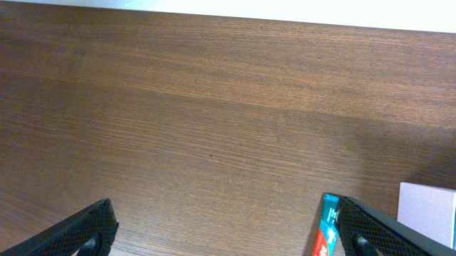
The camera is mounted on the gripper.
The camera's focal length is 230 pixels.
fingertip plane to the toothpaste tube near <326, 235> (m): 0.15
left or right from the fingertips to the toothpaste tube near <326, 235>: right
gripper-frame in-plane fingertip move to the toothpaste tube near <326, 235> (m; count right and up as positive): 0.14, -0.21
